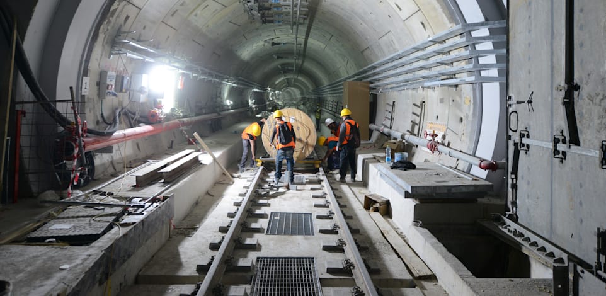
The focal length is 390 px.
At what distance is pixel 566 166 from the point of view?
3.86 metres

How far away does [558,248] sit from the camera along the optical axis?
4.04 metres

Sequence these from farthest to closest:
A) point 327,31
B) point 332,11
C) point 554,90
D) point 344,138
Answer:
point 327,31
point 332,11
point 344,138
point 554,90

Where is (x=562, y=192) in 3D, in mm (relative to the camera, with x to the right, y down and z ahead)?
(2630, 450, 3955)

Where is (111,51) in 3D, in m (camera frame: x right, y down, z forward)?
(-3.86, -1.94, 7.90)

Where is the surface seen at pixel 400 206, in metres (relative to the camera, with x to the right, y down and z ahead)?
(1.63, 0.98, 6.48)

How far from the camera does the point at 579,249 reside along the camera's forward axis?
3689 millimetres

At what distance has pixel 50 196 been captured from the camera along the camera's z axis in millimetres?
5742

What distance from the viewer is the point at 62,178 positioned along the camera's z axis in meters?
6.46

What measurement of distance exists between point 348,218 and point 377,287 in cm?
275

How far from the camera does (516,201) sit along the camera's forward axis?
507 cm

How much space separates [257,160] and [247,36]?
6.59 metres

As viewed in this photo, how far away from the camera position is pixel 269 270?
476 centimetres

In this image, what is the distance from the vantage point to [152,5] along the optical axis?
831 cm

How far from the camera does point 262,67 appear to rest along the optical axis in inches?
1065

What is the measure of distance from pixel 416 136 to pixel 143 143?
22.4 feet

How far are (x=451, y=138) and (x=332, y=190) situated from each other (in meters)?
2.90

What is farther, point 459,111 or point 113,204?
point 459,111

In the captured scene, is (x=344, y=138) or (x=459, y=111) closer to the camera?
(x=459, y=111)

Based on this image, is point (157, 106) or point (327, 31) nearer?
point (157, 106)

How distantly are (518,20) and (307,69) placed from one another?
981 inches

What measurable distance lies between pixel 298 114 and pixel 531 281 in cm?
800

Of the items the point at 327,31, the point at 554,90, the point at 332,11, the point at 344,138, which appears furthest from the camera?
the point at 327,31
